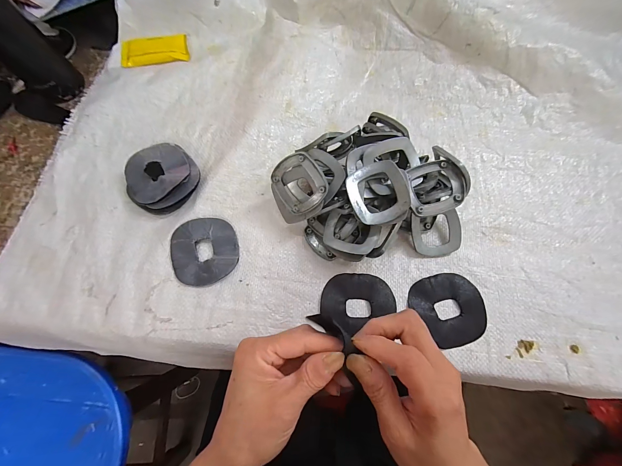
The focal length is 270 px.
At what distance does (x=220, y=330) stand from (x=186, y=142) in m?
0.258

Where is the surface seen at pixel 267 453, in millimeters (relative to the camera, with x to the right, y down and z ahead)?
(-28, 142, 176)

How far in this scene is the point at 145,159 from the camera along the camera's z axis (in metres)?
0.346

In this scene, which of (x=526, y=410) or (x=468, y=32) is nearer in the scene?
(x=468, y=32)

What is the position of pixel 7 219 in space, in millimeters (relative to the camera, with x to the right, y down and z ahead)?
(-384, -17, 347)

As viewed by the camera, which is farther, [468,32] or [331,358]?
[468,32]

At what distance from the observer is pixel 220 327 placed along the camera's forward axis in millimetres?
299

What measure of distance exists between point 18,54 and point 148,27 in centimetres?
17.8

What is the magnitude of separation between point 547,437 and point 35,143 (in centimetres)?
148.4

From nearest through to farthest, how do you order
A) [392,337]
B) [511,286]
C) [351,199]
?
[392,337], [351,199], [511,286]

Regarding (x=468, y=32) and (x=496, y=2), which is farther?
(x=496, y=2)

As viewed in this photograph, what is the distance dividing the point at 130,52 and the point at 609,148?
709 millimetres

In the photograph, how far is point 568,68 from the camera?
37.7 centimetres

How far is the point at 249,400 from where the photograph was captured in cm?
18.1

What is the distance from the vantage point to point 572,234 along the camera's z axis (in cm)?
33.1

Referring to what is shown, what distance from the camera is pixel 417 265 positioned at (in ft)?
1.059

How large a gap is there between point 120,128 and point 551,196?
589mm

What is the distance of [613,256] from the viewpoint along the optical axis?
320 mm

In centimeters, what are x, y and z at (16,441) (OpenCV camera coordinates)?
(-53.5, 37.9, 49.6)

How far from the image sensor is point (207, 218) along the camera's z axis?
0.339 metres

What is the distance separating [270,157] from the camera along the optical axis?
14.51 inches

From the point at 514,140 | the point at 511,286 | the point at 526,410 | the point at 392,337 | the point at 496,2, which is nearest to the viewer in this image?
the point at 392,337

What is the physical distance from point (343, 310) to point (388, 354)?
0.404 ft
